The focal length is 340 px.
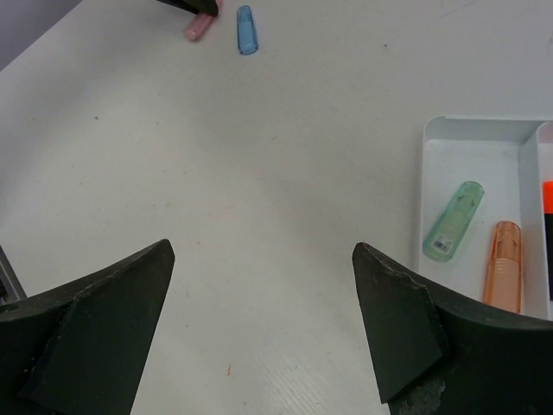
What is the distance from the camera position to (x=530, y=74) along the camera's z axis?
0.358m

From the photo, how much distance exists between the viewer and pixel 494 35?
383mm

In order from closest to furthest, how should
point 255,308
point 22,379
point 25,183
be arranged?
point 22,379 < point 255,308 < point 25,183

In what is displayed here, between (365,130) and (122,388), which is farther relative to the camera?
(365,130)

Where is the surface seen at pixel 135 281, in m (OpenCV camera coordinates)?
(-0.047, 0.023, 0.112)

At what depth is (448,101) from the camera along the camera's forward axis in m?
0.369

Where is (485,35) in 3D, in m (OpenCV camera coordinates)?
(0.240, -0.204, 0.386)

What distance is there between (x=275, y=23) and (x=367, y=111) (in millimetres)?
199

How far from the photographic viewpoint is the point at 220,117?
1.430 feet

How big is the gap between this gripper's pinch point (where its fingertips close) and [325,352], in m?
0.207

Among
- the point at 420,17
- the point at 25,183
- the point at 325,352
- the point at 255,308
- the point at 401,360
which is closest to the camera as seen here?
the point at 401,360

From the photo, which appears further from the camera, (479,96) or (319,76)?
(319,76)

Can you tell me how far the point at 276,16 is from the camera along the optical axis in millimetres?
473

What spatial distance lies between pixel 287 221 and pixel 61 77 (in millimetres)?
458

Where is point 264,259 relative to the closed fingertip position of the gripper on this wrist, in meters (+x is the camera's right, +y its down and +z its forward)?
(-0.006, 0.033, 0.208)

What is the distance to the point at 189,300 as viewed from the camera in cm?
36.2

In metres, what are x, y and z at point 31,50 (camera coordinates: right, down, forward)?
(-0.428, -0.283, 0.585)

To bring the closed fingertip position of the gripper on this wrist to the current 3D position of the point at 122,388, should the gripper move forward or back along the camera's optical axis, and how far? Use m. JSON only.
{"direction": "back", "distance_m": 0.046}

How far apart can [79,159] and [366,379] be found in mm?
454

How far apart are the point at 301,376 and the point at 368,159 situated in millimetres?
230

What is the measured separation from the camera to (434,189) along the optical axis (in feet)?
1.113

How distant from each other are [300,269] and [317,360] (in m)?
0.088

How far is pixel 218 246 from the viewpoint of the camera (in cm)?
37.5

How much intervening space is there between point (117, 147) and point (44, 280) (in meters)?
0.192

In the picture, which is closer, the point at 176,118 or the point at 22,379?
the point at 22,379

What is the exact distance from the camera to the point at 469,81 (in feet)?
1.219

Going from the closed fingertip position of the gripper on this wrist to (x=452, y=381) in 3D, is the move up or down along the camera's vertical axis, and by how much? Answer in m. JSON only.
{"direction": "down", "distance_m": 0.018}
